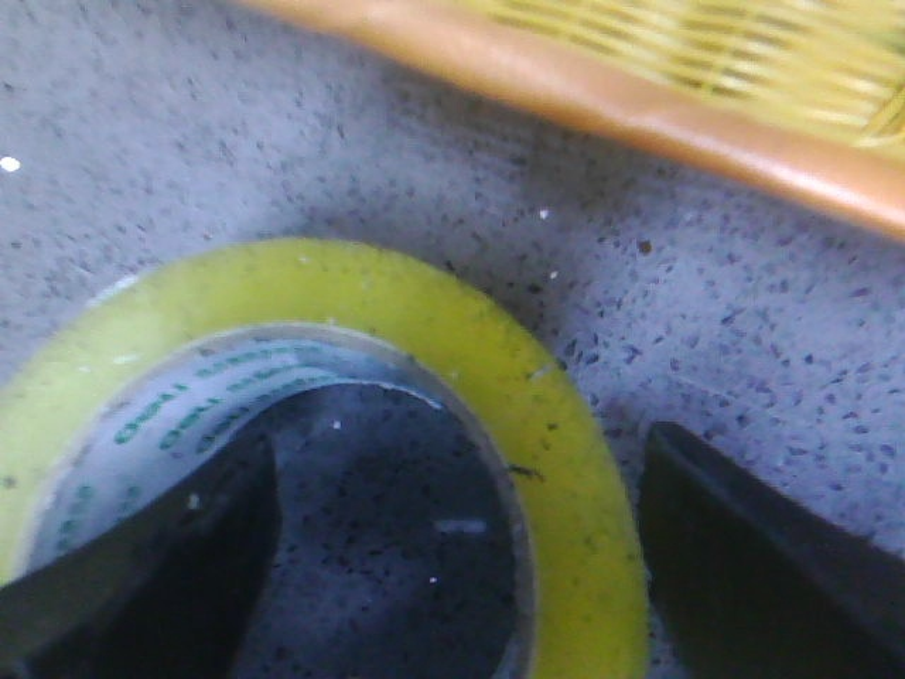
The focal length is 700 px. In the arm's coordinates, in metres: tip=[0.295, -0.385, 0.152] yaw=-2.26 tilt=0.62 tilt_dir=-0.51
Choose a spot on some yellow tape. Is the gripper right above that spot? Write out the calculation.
Yellow tape: pixel (375, 293)
Spot straight below the gripper: (464, 506)
Offset right in the picture: about -0.010 m
Offset up in the picture: about 0.032 m
Picture right, in the arm's axes = (cos(yaw), sin(yaw)) = (cos(-2.26), sin(-2.26)) = (-0.636, -0.772)
Picture up, in the arm's axes = (-sin(yaw), cos(yaw)) = (0.772, -0.636)
Move = offset right * picture right + offset up * picture up = -0.010 * (-0.636, -0.772) + 0.032 * (0.772, -0.636) = (0.031, -0.013) m
Goal = tip + move = (0.295, -0.385) + (0.031, -0.013) = (0.326, -0.398) m
Distance to move = sqrt(0.031^2 + (-0.013)^2) = 0.034 m
Lined up (within 0.02 m)? 0.034 >= 0.02, so no
